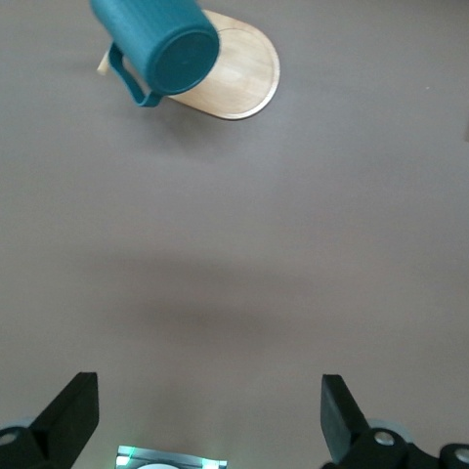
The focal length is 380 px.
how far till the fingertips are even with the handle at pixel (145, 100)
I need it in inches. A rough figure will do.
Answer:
11 in.
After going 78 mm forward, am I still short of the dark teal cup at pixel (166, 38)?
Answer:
Yep.
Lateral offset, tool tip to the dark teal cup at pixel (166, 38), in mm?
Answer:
Left by 48 mm.
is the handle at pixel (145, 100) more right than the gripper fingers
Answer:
Nope.
